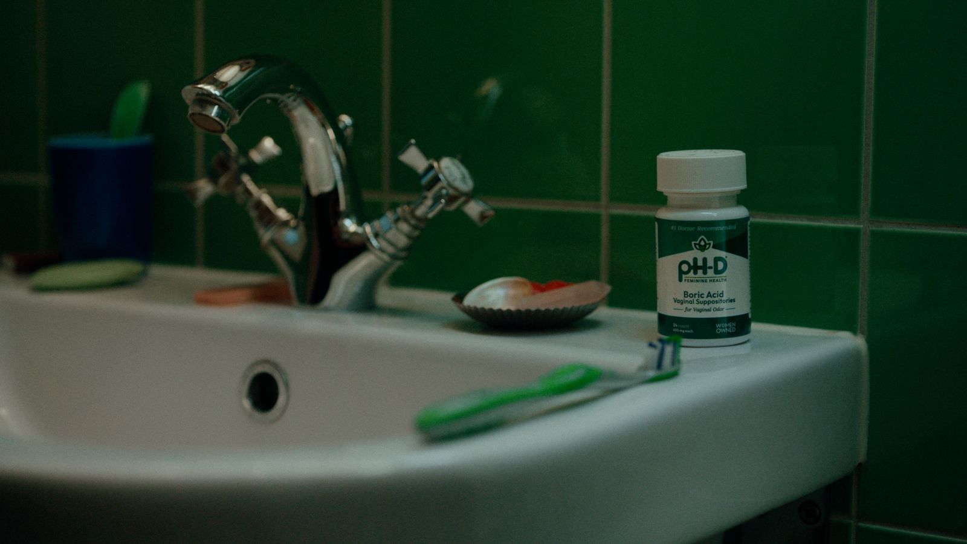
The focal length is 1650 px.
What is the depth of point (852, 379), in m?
0.868
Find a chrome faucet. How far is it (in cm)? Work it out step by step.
Location: (327, 186)
Opposite edges: (196, 81), (402, 259)
Apparent span = √((402 − 196)² + (259 − 81)²) = 272 px
Physical span ≈ 15.9 cm
Distance = focal length × physical span ÷ apparent span = 1650 × 15.9 ÷ 272 = 96.5 cm
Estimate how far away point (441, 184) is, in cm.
92.2
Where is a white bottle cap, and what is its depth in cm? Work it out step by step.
Location: (701, 170)
Opposite edges: (657, 172), (744, 170)
Apparent span = √((744 − 657)² + (172 − 170)²) = 87 px
Physical span ≈ 4.3 cm
Distance = focal length × physical span ÷ apparent span = 1650 × 4.3 ÷ 87 = 81.6 cm
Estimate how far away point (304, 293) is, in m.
0.986
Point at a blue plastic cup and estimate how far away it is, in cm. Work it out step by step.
Location: (101, 196)
Opposite edges: (94, 133), (109, 257)
Apparent span = √((109 − 94)² + (257 − 133)²) = 125 px
Physical span ≈ 8.4 cm
Distance = focal length × physical span ÷ apparent span = 1650 × 8.4 ÷ 125 = 110.9 cm
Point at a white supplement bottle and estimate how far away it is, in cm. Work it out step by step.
Location: (703, 248)
Opposite edges: (701, 149), (705, 344)
Apparent span = √((705 − 701)² + (344 − 149)²) = 195 px
Physical span ≈ 9.7 cm
Distance = focal length × physical span ÷ apparent span = 1650 × 9.7 ÷ 195 = 82.1 cm
